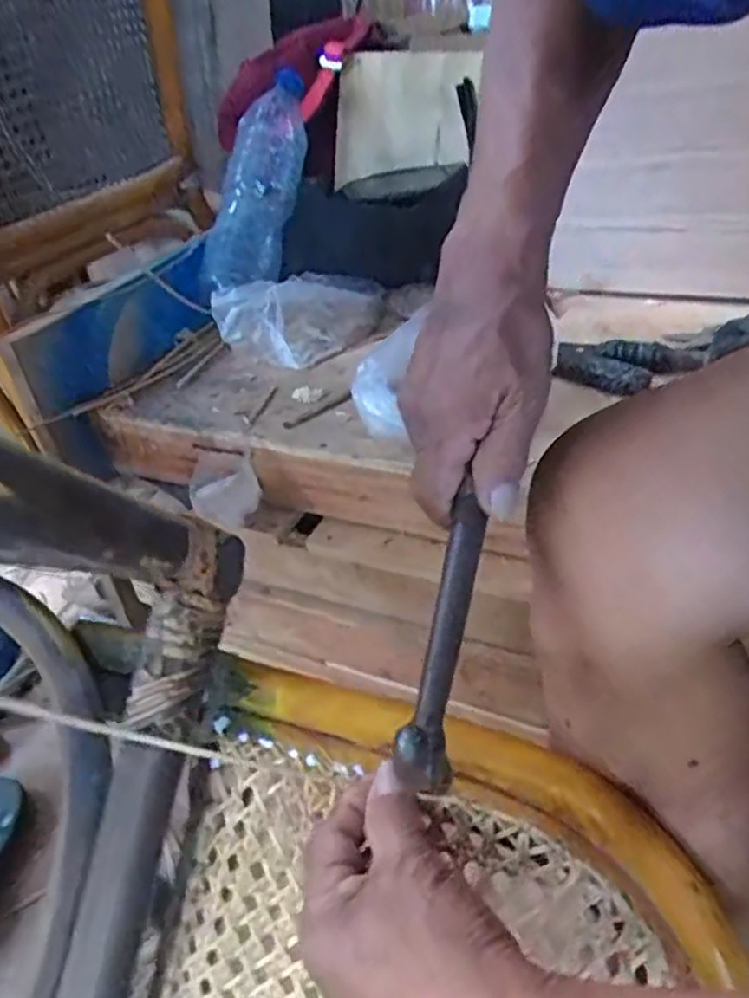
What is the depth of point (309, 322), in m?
0.655
